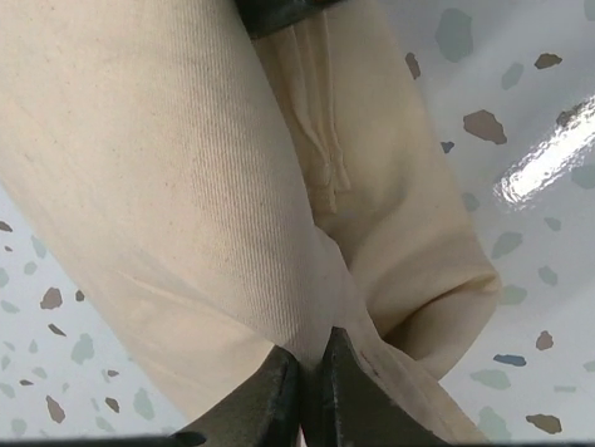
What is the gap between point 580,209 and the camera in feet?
0.685

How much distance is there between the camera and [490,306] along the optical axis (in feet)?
0.727

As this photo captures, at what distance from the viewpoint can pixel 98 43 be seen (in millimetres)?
146

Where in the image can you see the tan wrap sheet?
(150, 173)

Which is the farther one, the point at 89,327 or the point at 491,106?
the point at 89,327

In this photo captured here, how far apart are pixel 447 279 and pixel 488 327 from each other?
4.5 cm

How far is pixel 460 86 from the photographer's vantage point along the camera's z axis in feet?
0.687

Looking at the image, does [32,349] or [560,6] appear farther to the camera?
[32,349]

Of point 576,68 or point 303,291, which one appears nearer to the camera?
point 303,291

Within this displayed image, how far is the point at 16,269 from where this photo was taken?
314 millimetres

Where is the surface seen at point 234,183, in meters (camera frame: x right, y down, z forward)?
(-0.016, -0.010, 0.125)

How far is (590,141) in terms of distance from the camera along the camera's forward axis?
200 mm

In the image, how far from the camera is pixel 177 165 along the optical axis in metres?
0.135

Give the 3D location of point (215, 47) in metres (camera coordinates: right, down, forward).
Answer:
(-0.020, -0.043, 0.126)

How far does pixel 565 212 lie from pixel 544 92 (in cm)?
5.4

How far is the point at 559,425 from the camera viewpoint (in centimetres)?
24.2

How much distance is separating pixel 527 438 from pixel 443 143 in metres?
0.168

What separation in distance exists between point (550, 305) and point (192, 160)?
186 mm
